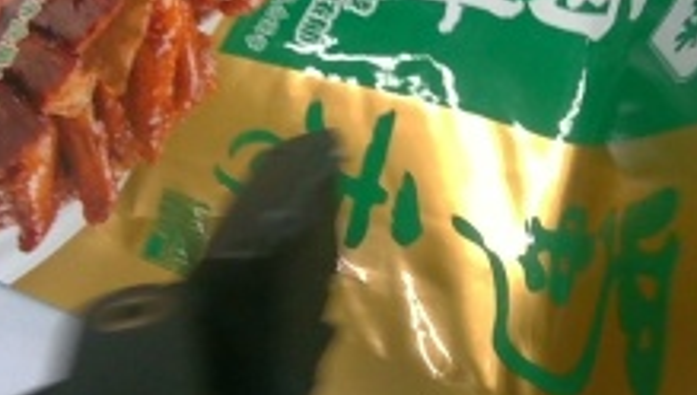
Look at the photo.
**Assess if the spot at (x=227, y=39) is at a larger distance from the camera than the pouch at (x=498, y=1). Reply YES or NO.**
YES

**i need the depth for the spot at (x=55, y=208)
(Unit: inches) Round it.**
~6 inches

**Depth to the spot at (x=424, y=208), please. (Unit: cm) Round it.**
~12 centimeters

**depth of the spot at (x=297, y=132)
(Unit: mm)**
~135 millimeters

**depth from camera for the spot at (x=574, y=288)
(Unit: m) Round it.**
~0.11 meters

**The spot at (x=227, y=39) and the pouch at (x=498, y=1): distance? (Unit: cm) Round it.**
~6 centimeters

